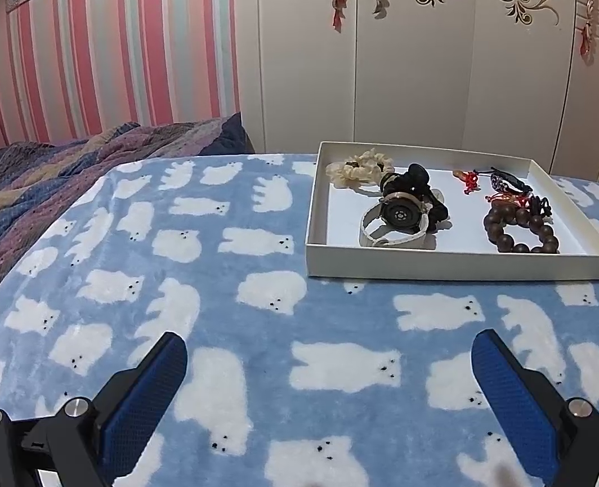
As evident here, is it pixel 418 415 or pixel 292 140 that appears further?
pixel 292 140

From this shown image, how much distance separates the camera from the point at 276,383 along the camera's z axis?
21.8cm

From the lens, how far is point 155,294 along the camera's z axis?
28.6 cm

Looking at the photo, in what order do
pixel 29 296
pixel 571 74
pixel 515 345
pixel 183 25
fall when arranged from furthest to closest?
pixel 183 25, pixel 571 74, pixel 29 296, pixel 515 345

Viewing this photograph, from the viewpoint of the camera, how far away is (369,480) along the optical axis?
6.33 inches

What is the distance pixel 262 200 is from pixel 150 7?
1.752 metres

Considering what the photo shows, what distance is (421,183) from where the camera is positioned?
14.02 inches

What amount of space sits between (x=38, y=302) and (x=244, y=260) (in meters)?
0.223

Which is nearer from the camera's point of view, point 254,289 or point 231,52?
point 254,289

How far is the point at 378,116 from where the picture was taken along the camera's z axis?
3.647 ft

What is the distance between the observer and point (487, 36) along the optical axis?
2.908 ft

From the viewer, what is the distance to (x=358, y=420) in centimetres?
19.3

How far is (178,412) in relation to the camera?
19.8cm

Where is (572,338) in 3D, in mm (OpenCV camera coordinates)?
(230, 83, 220)

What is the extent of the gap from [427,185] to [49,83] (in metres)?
2.434

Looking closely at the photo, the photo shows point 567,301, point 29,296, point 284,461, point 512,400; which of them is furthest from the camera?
point 29,296

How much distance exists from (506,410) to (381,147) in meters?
0.431

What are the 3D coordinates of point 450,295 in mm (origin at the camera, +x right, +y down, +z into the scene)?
(129, 45, 277)

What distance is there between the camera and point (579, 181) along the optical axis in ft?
1.488

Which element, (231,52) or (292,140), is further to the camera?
(231,52)

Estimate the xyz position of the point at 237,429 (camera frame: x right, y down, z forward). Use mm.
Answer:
(-40, 114, 191)

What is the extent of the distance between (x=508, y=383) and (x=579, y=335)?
23.6 cm

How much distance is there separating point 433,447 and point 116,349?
0.771 ft
